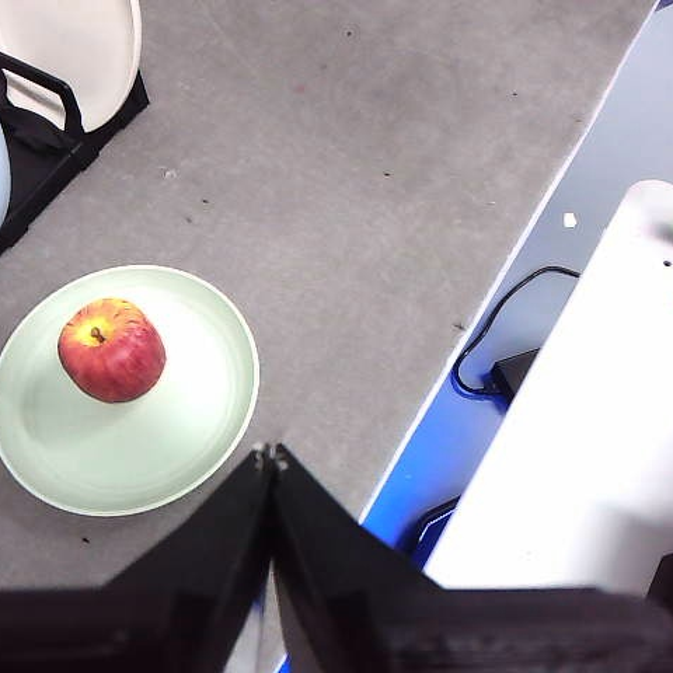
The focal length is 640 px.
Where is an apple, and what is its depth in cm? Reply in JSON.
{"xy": [112, 349], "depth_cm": 44.6}
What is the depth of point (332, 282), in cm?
53.2
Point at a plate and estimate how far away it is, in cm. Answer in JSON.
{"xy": [163, 436], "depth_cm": 47.6}
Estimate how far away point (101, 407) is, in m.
0.491
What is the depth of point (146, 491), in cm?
45.4
